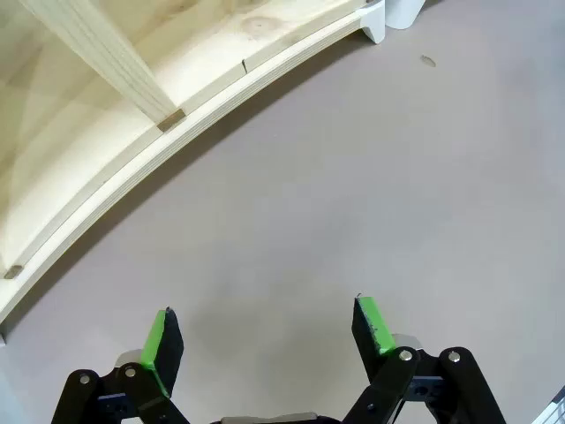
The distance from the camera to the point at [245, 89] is 212 millimeters.
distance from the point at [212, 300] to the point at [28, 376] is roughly 267 millimeters
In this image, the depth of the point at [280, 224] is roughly 248 millimeters.
